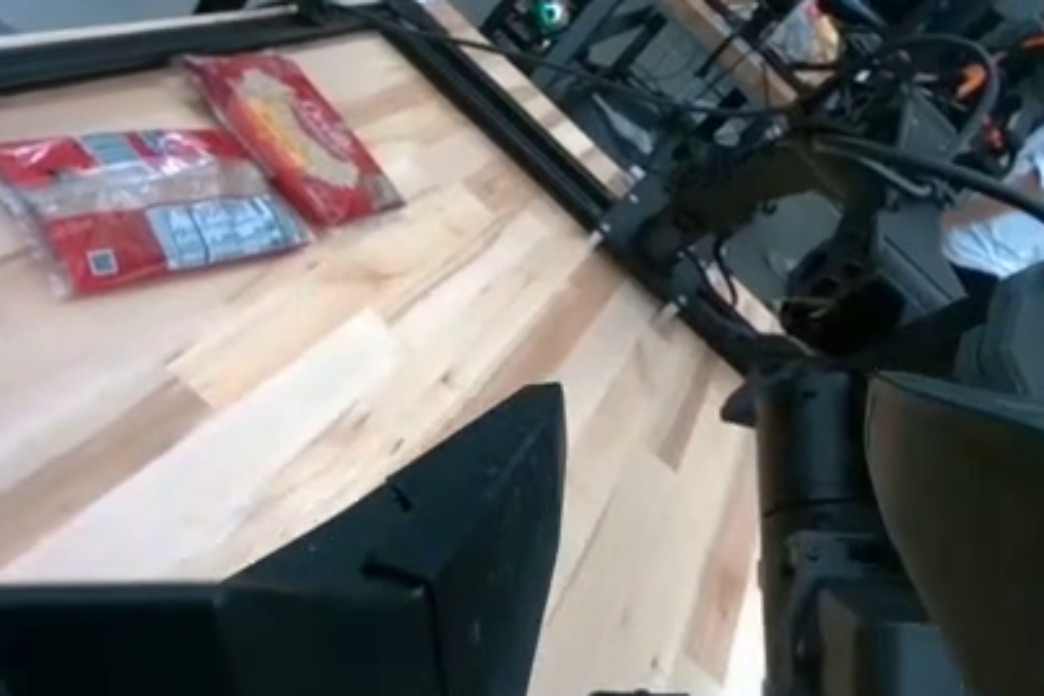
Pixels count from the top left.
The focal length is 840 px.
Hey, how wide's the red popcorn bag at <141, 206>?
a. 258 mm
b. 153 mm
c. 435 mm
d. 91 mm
b
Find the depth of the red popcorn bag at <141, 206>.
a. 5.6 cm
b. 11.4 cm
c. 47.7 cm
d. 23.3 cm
c
